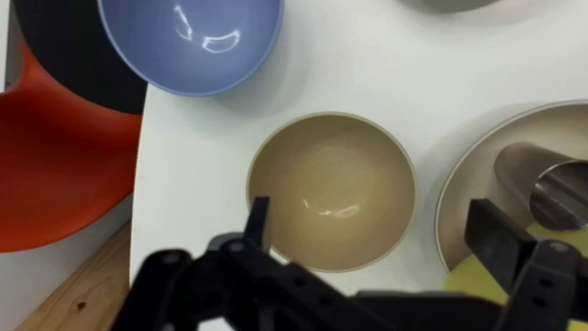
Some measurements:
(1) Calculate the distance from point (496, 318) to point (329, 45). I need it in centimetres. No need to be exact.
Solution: Roughly 31 centimetres in a straight line.
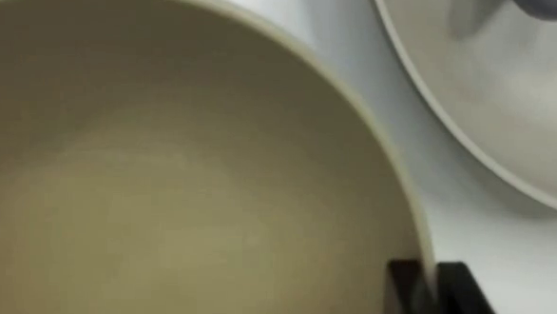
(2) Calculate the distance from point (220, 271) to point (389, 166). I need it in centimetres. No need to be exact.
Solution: Roughly 7 centimetres in a straight line.
